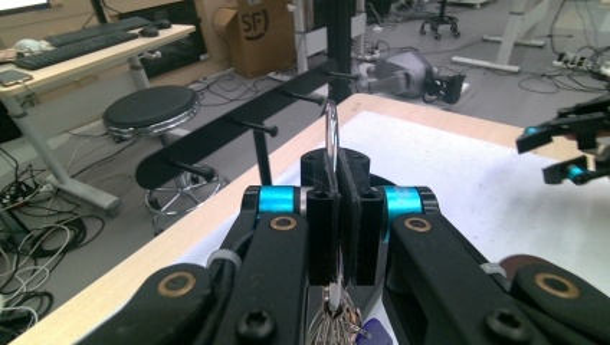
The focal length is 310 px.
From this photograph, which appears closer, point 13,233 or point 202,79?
point 13,233

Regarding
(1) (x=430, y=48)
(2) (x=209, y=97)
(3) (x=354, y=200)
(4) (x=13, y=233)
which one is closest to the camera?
(3) (x=354, y=200)

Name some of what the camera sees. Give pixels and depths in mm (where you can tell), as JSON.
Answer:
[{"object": "black peg rack", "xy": [238, 122], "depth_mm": 254}, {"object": "key ring", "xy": [331, 132]}]

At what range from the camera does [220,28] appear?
242.2cm

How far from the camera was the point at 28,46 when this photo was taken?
1.190 m

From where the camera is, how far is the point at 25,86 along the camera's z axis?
0.952 m

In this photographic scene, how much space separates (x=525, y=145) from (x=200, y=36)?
2.650 m

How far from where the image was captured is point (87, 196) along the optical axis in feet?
4.597

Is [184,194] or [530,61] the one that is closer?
[184,194]

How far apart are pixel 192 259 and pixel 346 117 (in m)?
0.417

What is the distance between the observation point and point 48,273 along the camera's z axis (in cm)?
115.3

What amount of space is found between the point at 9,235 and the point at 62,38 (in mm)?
830

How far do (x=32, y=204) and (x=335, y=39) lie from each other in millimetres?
1601

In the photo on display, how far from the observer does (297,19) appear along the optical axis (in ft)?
6.783

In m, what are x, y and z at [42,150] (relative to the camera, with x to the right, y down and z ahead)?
(-1.164, -0.099, 1.372)

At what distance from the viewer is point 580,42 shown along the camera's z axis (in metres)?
2.596

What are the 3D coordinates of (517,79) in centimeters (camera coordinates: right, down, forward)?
(150.7, -65.9, 220.1)

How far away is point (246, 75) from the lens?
8.455 ft
